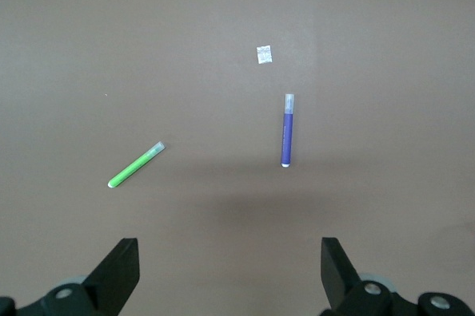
Operator: Looking at the gripper, is the purple pen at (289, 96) off to its left or its right? Answer in a sentence.
Robot: To line up with the purple pen, the gripper must shift right.
Operator: Still short of the purple pen after the jaws advance 30 inches straight ahead?
Robot: no
Operator: Compute the up-down displacement of the purple pen from the gripper's pointing axis in the end effector's frame. Round it. Answer in a sentence.
Robot: In the gripper frame, the vertical correction needed to align with the purple pen is 3 inches up.
